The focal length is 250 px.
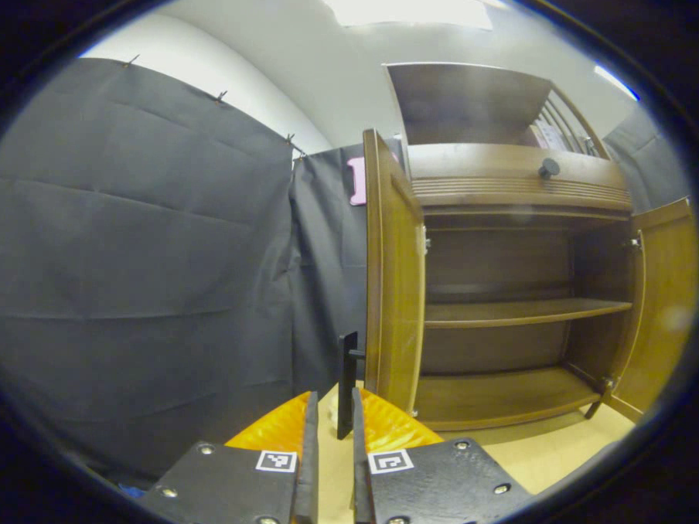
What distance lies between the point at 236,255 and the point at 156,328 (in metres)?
0.470

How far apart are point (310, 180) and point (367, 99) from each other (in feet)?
5.880

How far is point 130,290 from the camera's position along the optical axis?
19.33 inches

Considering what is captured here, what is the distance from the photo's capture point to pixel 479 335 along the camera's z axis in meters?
0.707

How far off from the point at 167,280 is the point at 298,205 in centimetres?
90.1

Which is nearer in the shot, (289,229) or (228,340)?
(228,340)

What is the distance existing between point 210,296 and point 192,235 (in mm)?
259

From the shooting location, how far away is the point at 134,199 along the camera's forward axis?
0.512 m

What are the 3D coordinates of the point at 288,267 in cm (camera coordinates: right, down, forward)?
(-31.1, 3.3, 124.2)

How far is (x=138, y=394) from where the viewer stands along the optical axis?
1.378 feet

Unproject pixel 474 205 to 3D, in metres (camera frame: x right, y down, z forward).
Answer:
(0.240, -0.122, 0.419)

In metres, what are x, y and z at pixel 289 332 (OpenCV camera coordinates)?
(-0.294, 0.402, 1.161)

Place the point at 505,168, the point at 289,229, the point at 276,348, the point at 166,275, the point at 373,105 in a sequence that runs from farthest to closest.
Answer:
1. the point at 373,105
2. the point at 289,229
3. the point at 276,348
4. the point at 166,275
5. the point at 505,168

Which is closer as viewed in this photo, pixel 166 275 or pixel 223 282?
pixel 166 275

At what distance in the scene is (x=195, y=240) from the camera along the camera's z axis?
0.742 metres

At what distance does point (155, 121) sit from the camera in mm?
533

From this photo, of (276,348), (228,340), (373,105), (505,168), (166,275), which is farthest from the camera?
(373,105)

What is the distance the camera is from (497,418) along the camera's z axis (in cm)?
39.7

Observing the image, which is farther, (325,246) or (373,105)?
(373,105)

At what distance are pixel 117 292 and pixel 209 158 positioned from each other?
2.270 feet

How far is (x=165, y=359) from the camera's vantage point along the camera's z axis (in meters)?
0.554

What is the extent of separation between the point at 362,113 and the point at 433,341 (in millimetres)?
2934

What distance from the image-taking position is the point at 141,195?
534 mm
